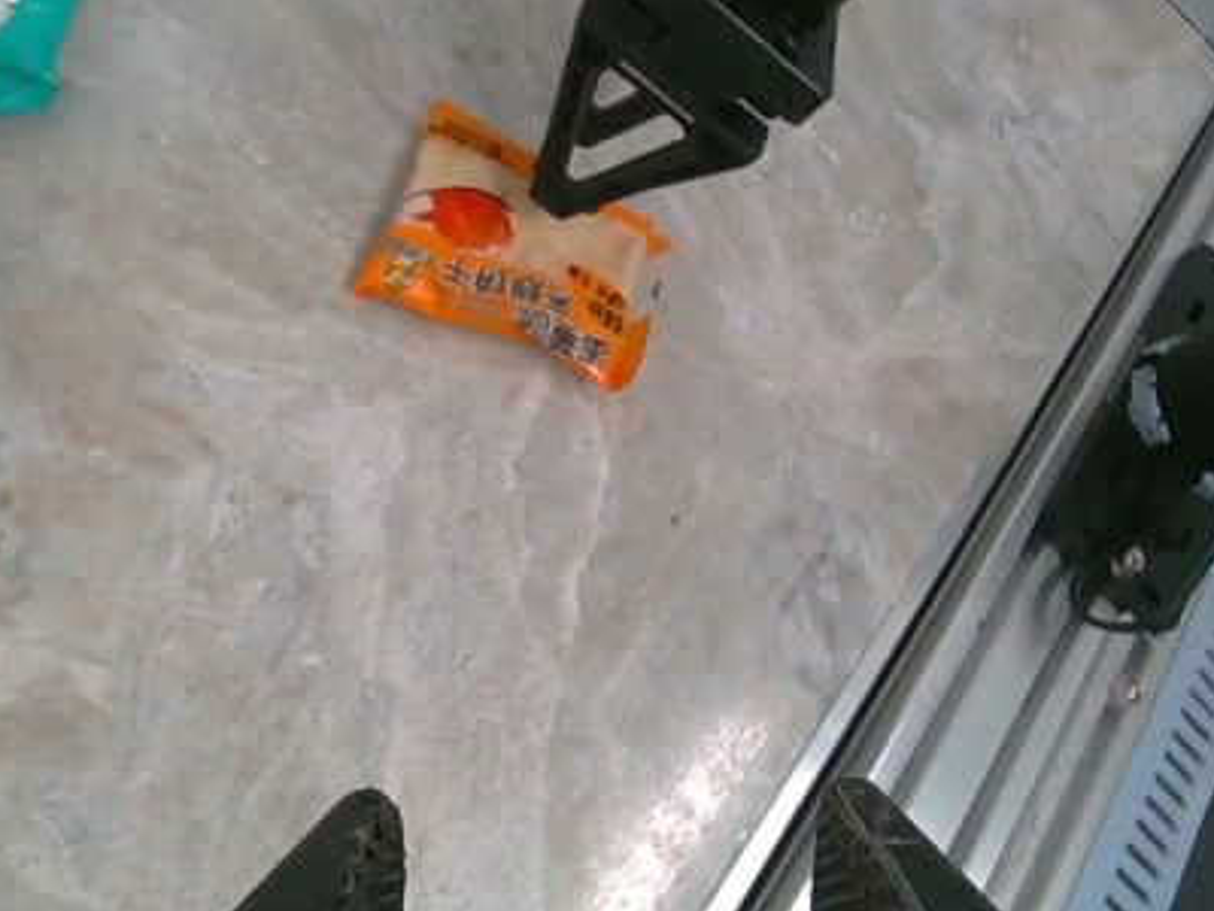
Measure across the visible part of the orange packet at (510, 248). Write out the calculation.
Real size ≈ 9.0 cm
Edges: (405, 200), (648, 312)
Size in pixels = √((648 − 405)² + (312 − 200)²) = 268 px
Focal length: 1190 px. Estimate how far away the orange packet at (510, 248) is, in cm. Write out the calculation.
Depth = focal length × real size ÷ size in pixels = 1190 × 9.0 ÷ 268 = 40.0 cm
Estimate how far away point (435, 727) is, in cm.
34.4
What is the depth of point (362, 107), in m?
0.406
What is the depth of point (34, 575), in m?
0.315
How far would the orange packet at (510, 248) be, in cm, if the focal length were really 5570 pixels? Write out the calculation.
Depth = focal length × real size ÷ size in pixels = 5570 × 9.0 ÷ 268 = 187.1 cm
